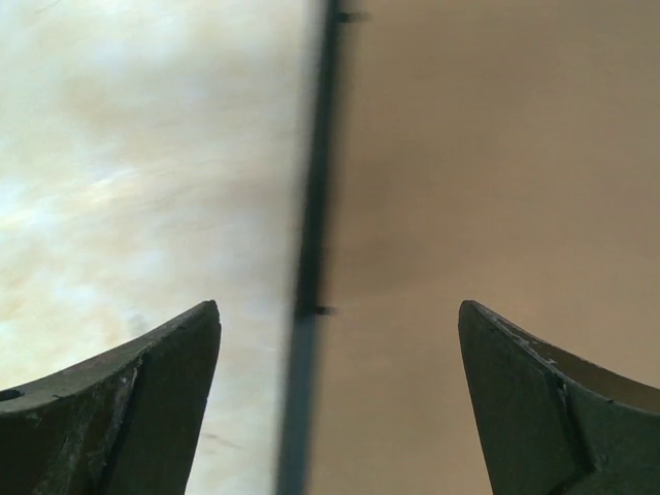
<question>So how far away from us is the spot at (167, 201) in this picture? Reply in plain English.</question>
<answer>Roughly 21.4 cm.</answer>
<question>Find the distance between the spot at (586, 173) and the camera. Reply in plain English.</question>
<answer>About 25.4 cm.</answer>
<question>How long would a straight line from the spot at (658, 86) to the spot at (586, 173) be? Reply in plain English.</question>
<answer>About 7.3 cm.</answer>
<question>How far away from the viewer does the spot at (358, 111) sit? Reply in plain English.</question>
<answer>Somewhere near 22.6 cm.</answer>
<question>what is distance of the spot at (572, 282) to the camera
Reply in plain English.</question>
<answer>25.9 cm, roughly.</answer>
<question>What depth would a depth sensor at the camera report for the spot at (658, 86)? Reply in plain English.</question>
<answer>I'd say 25.8 cm.</answer>
